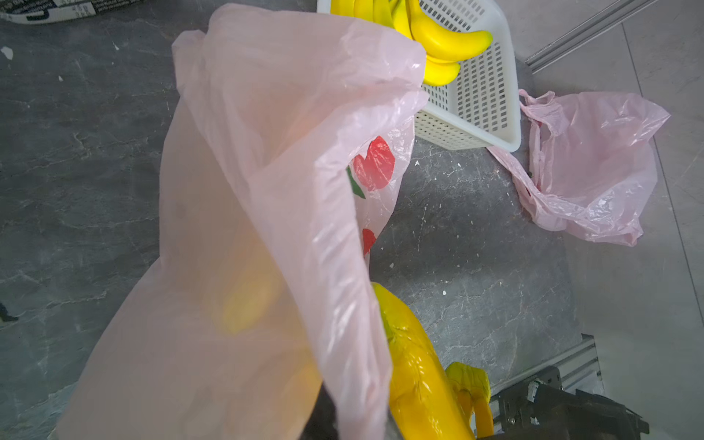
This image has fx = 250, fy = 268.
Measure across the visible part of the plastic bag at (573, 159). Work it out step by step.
Physical size ≈ 31.3 cm
Edge pixels: (560, 230), (586, 92)
Apparent size = √((586 − 560)² + (230 − 92)²) = 140 px
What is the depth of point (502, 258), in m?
0.491
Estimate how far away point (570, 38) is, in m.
0.673
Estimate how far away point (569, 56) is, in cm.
69.6
